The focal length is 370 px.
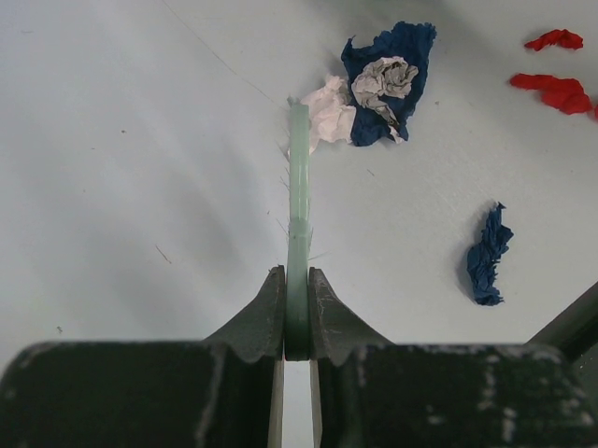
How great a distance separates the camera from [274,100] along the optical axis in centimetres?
39.9

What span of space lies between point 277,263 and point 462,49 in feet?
1.01

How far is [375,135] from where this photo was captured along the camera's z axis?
0.38 meters

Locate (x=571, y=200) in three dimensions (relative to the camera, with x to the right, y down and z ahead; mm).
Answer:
(281, -28, 378)

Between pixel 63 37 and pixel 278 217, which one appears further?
pixel 63 37

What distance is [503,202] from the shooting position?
38.1cm

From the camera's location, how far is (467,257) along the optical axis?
37.6 centimetres

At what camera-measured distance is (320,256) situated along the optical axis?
38.4cm

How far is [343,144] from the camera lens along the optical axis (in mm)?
392

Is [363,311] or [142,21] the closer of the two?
[363,311]

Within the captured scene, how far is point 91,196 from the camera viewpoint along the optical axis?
0.40 meters

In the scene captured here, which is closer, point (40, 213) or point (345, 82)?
point (345, 82)

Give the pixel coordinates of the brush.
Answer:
(297,206)

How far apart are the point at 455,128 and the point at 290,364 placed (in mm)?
305

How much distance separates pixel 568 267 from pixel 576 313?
0.05 meters

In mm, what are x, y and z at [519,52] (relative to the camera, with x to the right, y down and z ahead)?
(234, -189, 391)

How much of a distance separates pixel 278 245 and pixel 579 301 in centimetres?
31.6

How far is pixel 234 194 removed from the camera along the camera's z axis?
0.39 meters
